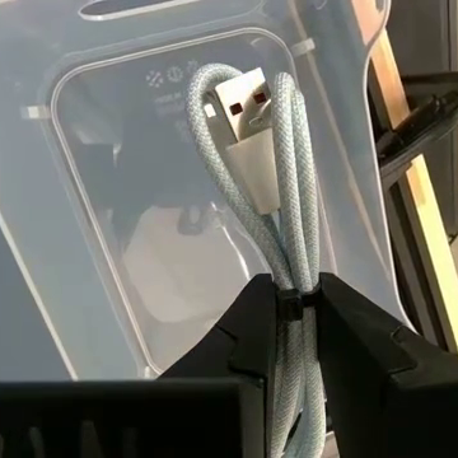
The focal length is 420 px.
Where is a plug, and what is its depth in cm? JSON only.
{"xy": [242, 94], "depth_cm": 10.1}
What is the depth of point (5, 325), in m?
0.230
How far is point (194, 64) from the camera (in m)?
0.221
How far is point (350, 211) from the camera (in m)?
0.244
